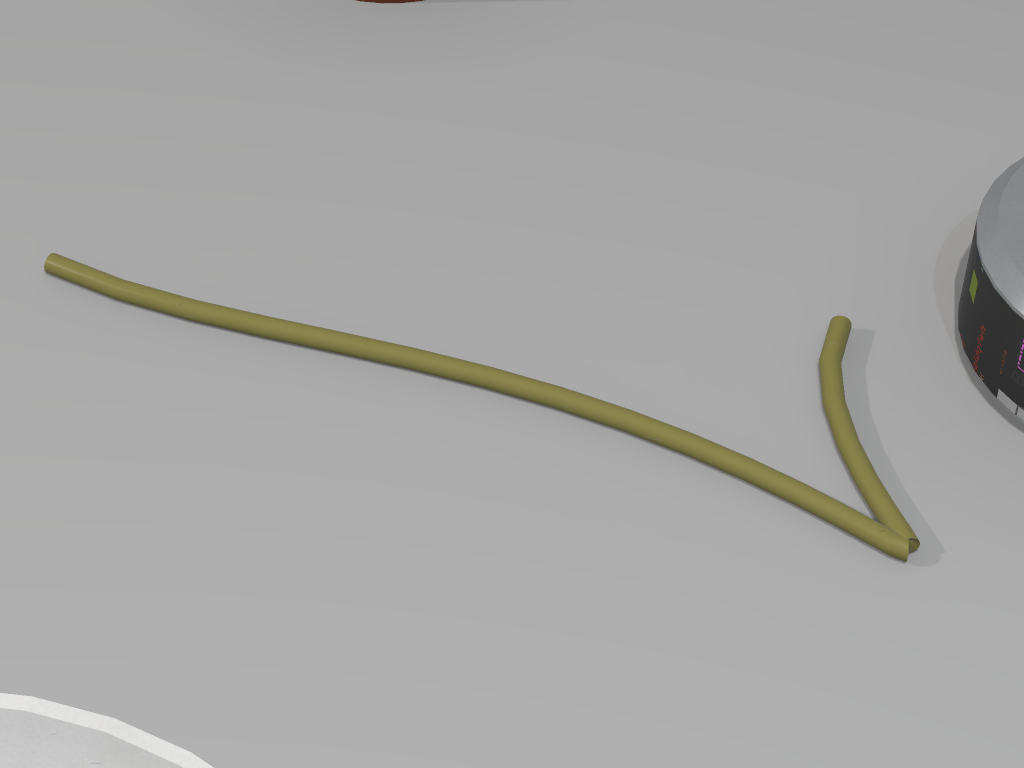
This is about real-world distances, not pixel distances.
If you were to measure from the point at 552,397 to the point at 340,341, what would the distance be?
0.166ft

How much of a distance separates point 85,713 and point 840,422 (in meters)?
0.19

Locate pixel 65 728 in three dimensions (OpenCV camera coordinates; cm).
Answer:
(-7.2, 5.6, 35.3)

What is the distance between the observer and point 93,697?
424mm

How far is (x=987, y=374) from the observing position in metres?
0.48

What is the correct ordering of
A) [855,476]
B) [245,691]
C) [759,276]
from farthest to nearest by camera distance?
[759,276] → [855,476] → [245,691]

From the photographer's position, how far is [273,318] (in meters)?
0.50

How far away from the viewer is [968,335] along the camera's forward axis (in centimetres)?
48.8

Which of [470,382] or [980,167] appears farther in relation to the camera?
[980,167]

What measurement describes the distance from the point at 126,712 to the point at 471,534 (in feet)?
0.27

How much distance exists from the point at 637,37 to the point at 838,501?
178mm

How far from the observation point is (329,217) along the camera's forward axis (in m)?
0.53

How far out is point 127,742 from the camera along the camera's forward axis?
34.9cm

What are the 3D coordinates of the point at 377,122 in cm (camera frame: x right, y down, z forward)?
(-3.4, -6.7, 55.8)

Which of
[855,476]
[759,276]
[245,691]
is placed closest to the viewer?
[245,691]

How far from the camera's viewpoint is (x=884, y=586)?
0.45 meters

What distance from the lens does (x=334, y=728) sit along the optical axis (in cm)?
41.9

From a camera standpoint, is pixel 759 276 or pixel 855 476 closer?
pixel 855 476

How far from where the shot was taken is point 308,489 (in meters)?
0.47

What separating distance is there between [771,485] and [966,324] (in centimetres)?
6.4

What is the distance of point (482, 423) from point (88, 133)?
144mm

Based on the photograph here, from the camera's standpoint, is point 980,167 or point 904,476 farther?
point 980,167

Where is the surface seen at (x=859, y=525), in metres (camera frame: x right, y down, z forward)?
(0.072, 0.029, 0.454)
